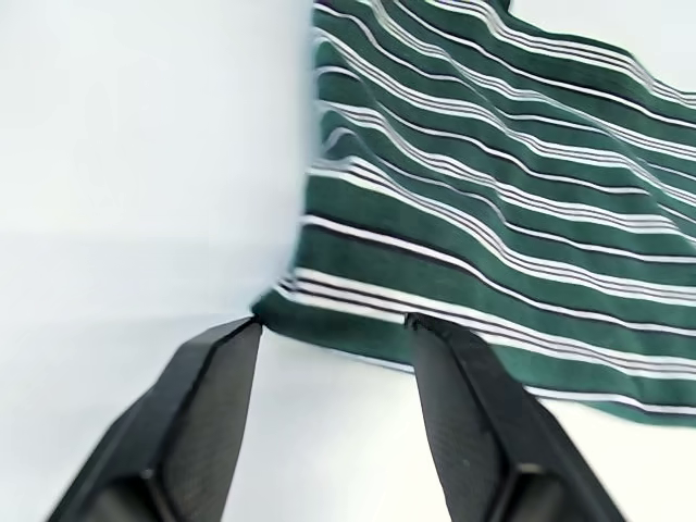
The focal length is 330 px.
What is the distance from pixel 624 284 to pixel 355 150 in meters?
0.158

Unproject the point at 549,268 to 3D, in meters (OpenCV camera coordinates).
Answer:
(0.101, -0.007, 0.165)

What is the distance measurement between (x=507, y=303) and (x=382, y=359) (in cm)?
6.8

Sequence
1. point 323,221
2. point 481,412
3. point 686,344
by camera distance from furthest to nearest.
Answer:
1. point 686,344
2. point 323,221
3. point 481,412

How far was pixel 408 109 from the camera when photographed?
6.39 inches

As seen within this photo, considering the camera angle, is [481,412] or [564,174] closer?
[481,412]

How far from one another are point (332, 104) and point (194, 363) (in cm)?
12.3

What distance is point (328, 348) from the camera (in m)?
0.119

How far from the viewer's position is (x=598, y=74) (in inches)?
8.04

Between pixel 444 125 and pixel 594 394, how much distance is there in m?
0.148

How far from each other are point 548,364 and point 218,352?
14.6cm

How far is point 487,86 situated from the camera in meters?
0.184

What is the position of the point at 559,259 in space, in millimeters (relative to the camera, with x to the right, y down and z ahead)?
(108, -11, 168)

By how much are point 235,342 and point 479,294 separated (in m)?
0.103

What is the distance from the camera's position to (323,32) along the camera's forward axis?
163 mm

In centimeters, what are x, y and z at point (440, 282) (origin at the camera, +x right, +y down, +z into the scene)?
(3.8, 0.0, 13.1)

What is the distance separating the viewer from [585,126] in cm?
19.6

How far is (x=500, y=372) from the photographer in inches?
2.57

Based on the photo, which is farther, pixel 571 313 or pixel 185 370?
pixel 571 313

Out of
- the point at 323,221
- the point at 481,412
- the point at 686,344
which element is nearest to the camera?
the point at 481,412

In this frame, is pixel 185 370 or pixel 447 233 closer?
pixel 185 370

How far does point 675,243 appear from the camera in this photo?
0.185 meters

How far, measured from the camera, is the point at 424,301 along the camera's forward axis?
0.126 metres
